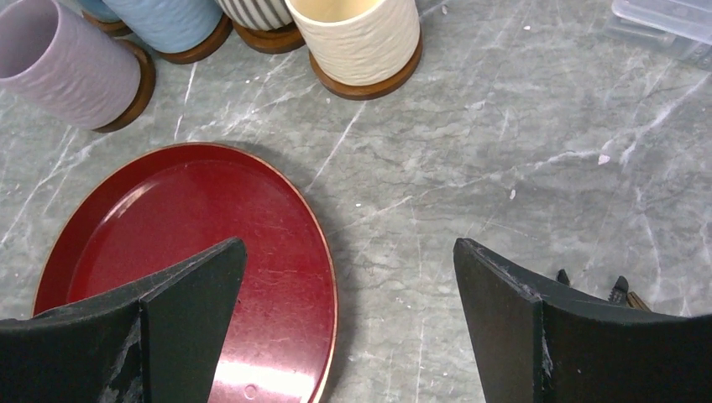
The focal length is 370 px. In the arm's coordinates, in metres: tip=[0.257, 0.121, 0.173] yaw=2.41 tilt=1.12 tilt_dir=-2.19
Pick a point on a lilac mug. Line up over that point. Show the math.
Lilac mug: pixel (70, 69)
Going straight down, the gripper lands at: (402, 267)
Offset right in the picture ≈ -0.292 m
Offset up in the picture ≈ 0.177 m
Picture right, in the arm's axes = (cos(yaw), sin(yaw)) = (cos(2.41), sin(2.41)) = (-0.744, 0.668)
Picture up, in the arm's axes = (-sin(yaw), cos(yaw)) = (-0.668, -0.744)
Move = offset right × picture right + offset up × picture up = -0.292 × (-0.744, 0.668) + 0.177 × (-0.668, -0.744) = (0.099, -0.327) m
New position = tip + move = (0.257, 0.121) + (0.099, -0.327) = (0.356, -0.206) m
Distance to move = √(0.099² + (-0.327)²) = 0.342 m
Lined up before the move (within 0.02 m)? 0.342 ≥ 0.02, so no
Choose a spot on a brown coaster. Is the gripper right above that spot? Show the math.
Brown coaster: pixel (147, 84)
Going straight down, the gripper lands at: (402, 267)
Offset right in the picture ≈ -0.271 m
Offset up in the picture ≈ 0.197 m
Picture right, in the arm's axes = (cos(yaw), sin(yaw)) = (cos(2.41), sin(2.41)) = (-0.744, 0.668)
Picture up, in the arm's axes = (-sin(yaw), cos(yaw)) = (-0.668, -0.744)
Move = offset right × picture right + offset up × picture up = -0.271 × (-0.744, 0.668) + 0.197 × (-0.668, -0.744) = (0.070, -0.328) m
New position = tip + move = (0.257, 0.121) + (0.070, -0.328) = (0.327, -0.207) m
Distance to move = √(0.070² + (-0.328)²) = 0.335 m
Lined up (within 0.02 m)? 0.335 ≥ 0.02, so no
